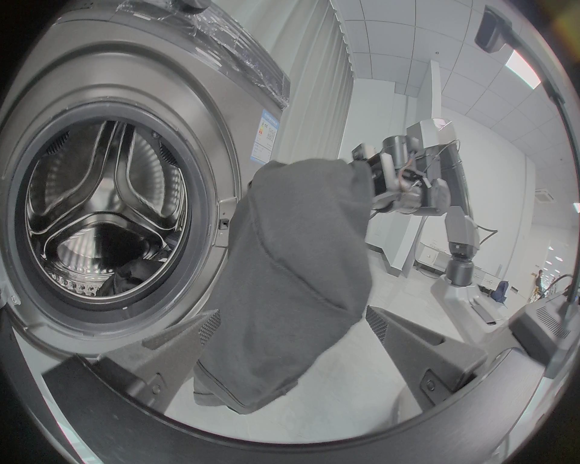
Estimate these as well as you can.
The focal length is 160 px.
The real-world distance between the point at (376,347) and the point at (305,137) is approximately 1.57 metres.
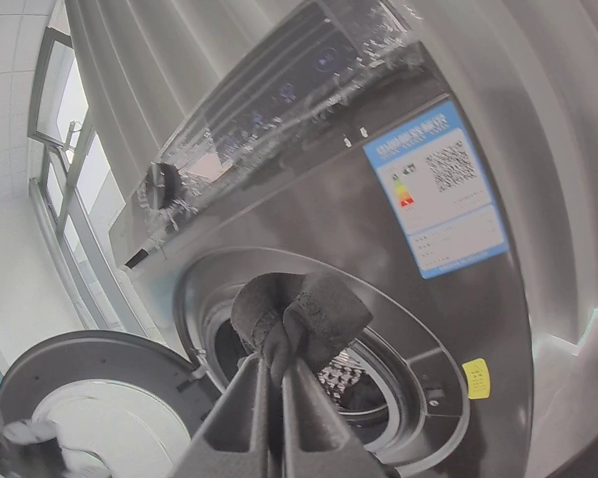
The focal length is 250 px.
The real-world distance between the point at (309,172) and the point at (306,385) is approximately 0.16 metres.
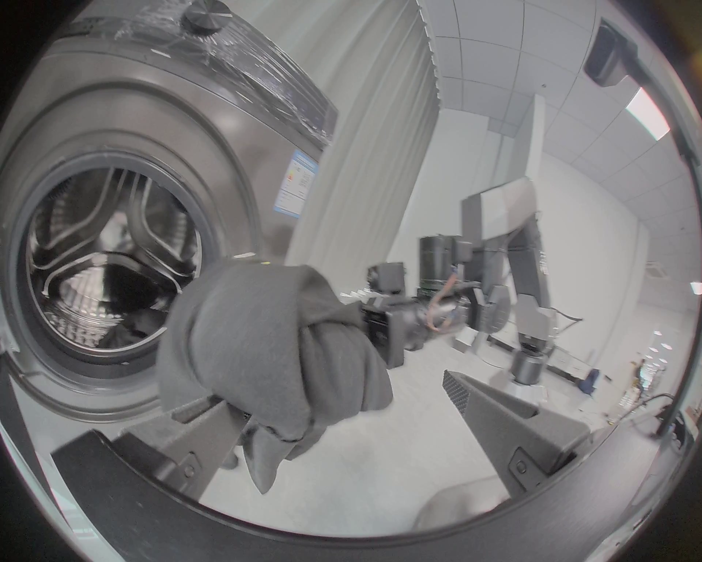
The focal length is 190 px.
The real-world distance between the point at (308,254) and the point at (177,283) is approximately 0.75 metres.
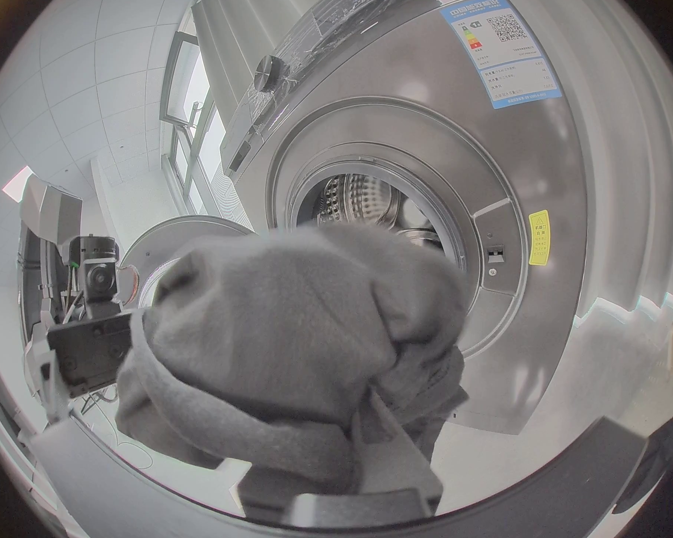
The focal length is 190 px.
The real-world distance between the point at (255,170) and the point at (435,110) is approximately 0.33 metres.
